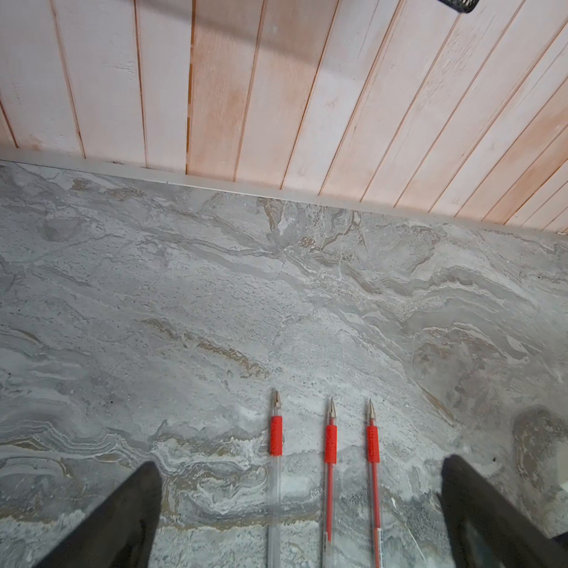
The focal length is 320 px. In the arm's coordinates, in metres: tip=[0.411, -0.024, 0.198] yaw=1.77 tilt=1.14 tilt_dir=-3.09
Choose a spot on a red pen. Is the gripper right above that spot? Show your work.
Red pen: pixel (371, 415)
Spot straight below the gripper: (226, 518)
Offset right in the picture ~ 0.127 m
Offset up in the picture ~ 0.080 m
Picture right, in the arm's axes = (cos(yaw), sin(yaw)) = (cos(1.77), sin(1.77)) = (-0.198, 0.980)
Picture up, in the arm's axes = (-sin(yaw), cos(yaw)) = (-0.980, -0.198)
Move = offset right * picture right + offset up * picture up = 0.127 * (-0.198, 0.980) + 0.080 * (-0.980, -0.198) = (-0.104, 0.109) m
Target = tip + move = (0.411, -0.024) + (-0.104, 0.109) = (0.307, 0.085) m
Length of the move = sqrt((-0.104)**2 + 0.109**2) = 0.151 m
Lined up (within 0.02 m)? 0.151 >= 0.02, so no
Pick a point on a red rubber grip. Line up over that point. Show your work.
Red rubber grip: pixel (277, 419)
Spot straight below the gripper: (226, 518)
Offset right in the picture ~ 0.032 m
Offset up in the picture ~ 0.067 m
Picture right, in the arm's axes = (cos(yaw), sin(yaw)) = (cos(1.77), sin(1.77)) = (-0.198, 0.980)
Picture up, in the arm's axes = (-sin(yaw), cos(yaw)) = (-0.980, -0.198)
Move = offset right * picture right + offset up * picture up = 0.032 * (-0.198, 0.980) + 0.067 * (-0.980, -0.198) = (-0.072, 0.018) m
Target = tip + move = (0.411, -0.024) + (-0.072, 0.018) = (0.339, -0.006) m
Length of the move = sqrt((-0.072)**2 + 0.018**2) = 0.074 m
Lined up to begin with (within 0.02 m)? 0.074 >= 0.02, so no
